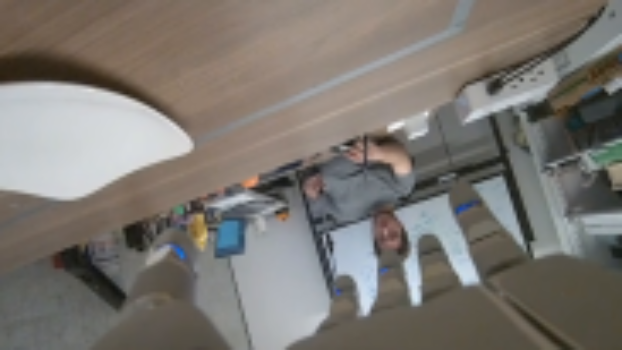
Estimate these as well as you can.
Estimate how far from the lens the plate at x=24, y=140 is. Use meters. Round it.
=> 0.3
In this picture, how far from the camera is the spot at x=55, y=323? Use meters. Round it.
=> 1.1
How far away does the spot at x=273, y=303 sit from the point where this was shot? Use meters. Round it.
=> 2.4
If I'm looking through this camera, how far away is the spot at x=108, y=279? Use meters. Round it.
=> 1.0
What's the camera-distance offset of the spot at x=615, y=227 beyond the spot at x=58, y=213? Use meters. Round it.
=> 1.2
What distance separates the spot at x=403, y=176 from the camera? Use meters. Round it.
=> 1.7
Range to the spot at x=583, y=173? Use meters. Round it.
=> 2.0
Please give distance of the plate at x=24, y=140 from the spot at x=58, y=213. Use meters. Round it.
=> 0.3
